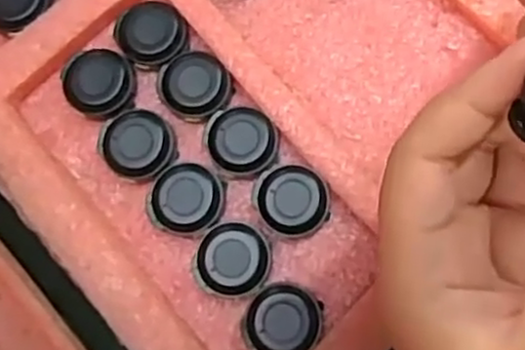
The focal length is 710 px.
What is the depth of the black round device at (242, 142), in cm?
30.0
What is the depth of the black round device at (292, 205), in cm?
29.3
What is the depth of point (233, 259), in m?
0.279
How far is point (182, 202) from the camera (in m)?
0.287
